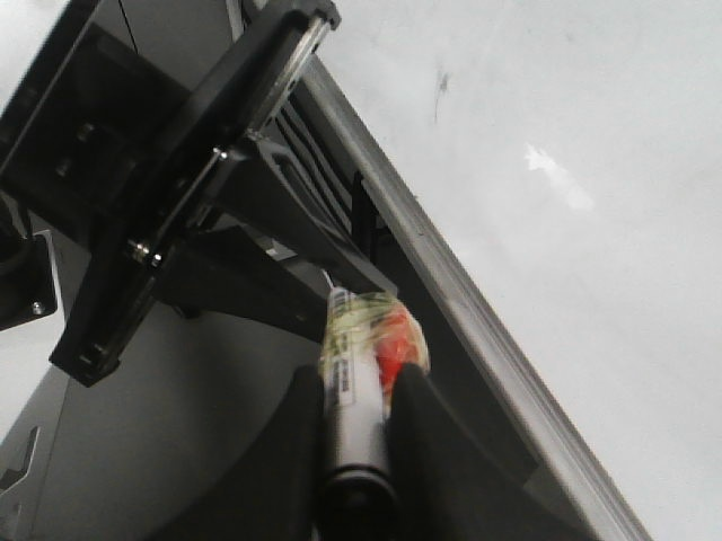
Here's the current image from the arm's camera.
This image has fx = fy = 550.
what depth is the point at (297, 481) at
Measure in inches.
about 2.8 inches

What's the camera's distance to the point at (164, 111), in inches?
about 6.6 inches

Using depth, how far is the point at (164, 111) from the point at (579, 363), in inches?
about 7.6 inches

which is deeper the point at (650, 157) or the point at (456, 454)
the point at (650, 157)

Which is further into the scene, the point at (579, 363) or the point at (364, 291)?
the point at (579, 363)

What's the 3D distance the point at (243, 99) to the point at (297, 481), in inches?
about 5.1 inches

Distance between the point at (364, 291) and the point at (456, 454) please
Measure in inches.
about 4.0 inches

Is the point at (243, 99) more distant from the camera than 3.2 inches? Reply YES or NO.
YES

